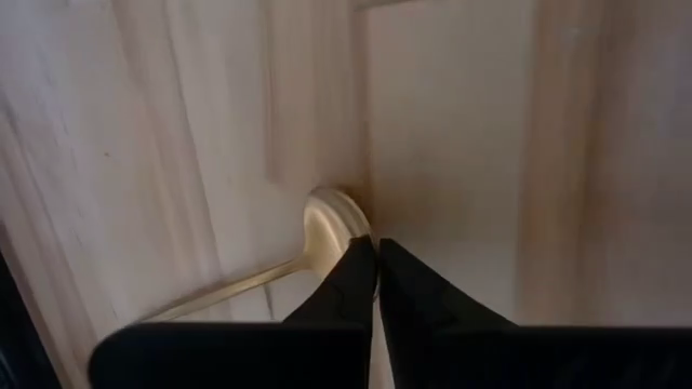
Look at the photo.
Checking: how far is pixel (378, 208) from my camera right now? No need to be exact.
roughly 0.11 m
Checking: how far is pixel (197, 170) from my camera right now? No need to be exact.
roughly 0.13 m
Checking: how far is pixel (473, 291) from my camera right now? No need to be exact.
roughly 0.11 m
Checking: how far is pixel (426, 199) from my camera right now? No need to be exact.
roughly 0.10 m
